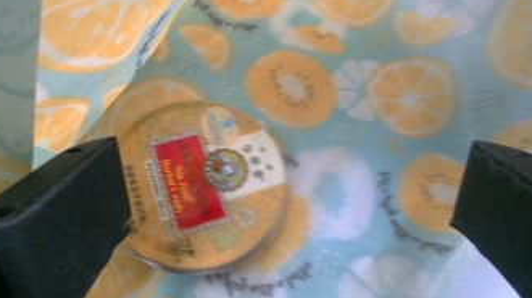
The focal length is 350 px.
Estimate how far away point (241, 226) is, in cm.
13.0
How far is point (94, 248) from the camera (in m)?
0.077
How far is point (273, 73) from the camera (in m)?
0.185
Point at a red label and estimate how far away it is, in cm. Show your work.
Position in the image: (203, 186)
Edges: (166, 189), (203, 176)
Size in pixels = sqrt((203 - 166)**2 + (189 - 176)**2) = 39 px
Actual size ~ 1.4 cm
Distance from the camera = focal length * actual size / size in pixels = 350 * 1.4 / 39 = 12.6 cm
